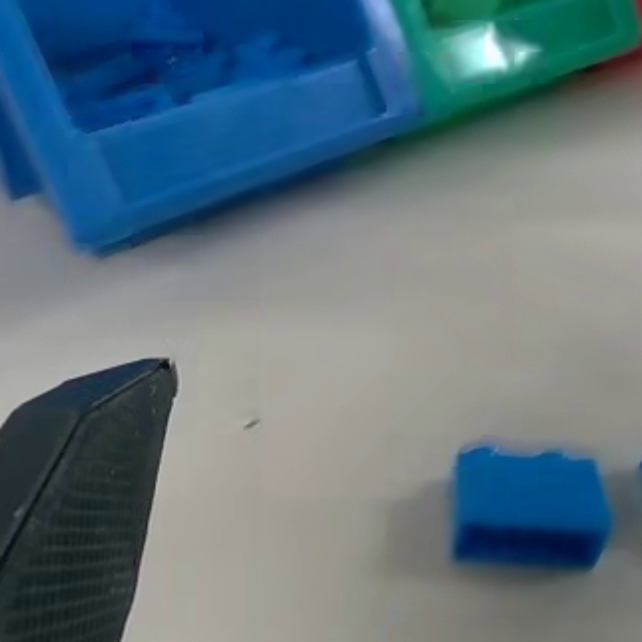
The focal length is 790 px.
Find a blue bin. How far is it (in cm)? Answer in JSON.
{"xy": [168, 38], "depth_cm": 31.9}
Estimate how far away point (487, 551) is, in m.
0.17
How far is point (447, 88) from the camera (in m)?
0.26
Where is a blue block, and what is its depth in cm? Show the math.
Location: (527, 509)
Opposite edges: (454, 501), (611, 512)
Size in the image = √((611 − 454)² + (512 − 501)²) = 157 px
True size ≈ 3.2 cm
Depth = focal length × true size ÷ size in the image = 790 × 3.2 ÷ 157 = 16.1 cm
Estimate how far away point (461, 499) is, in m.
0.16
